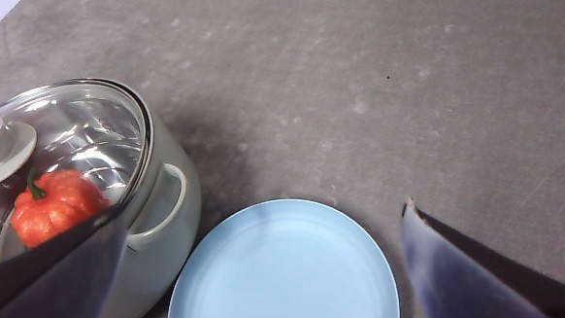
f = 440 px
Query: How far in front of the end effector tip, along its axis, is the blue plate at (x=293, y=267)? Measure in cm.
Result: 23 centimeters along the approach axis.
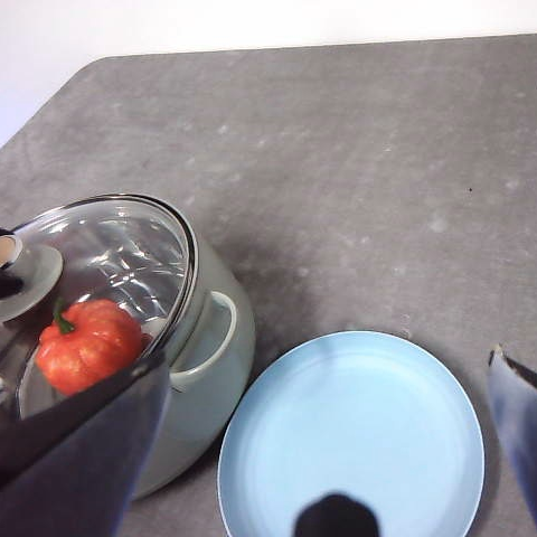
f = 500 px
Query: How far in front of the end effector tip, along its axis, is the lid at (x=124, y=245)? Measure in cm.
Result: 34 centimeters along the approach axis.
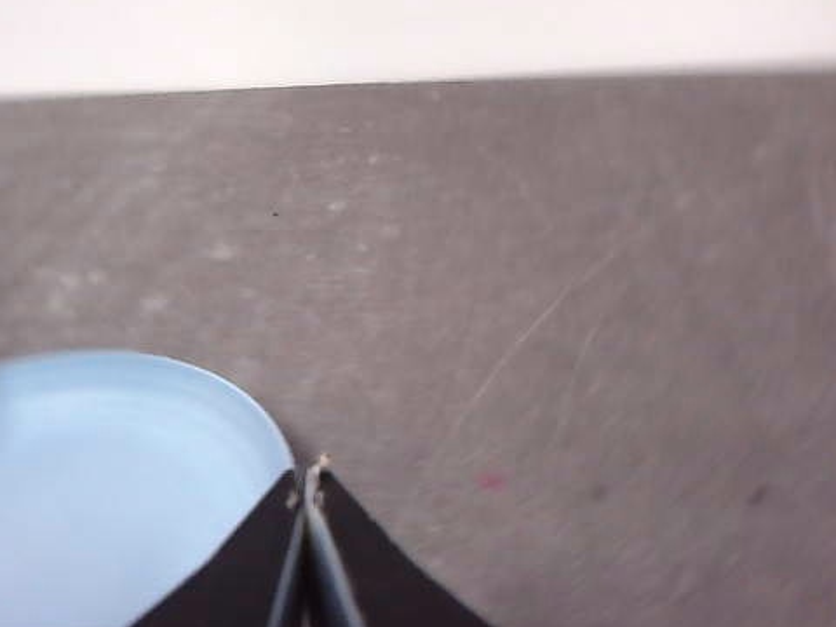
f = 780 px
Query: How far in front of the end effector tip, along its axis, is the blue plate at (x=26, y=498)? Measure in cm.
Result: 15 centimeters along the approach axis.
